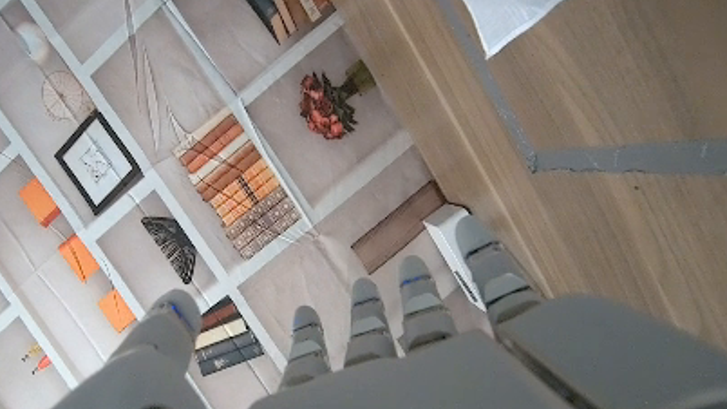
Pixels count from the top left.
Seen from the camera, pixel (514, 38) lies at a depth of 31.0 centimetres.
The estimated depth of pixel (516, 102) from the camera is 35.0 centimetres.
In the comparison between pixel (149, 243) and pixel (536, 98), the closer to the camera is pixel (536, 98).
The depth at pixel (633, 257) is 32.9 centimetres.
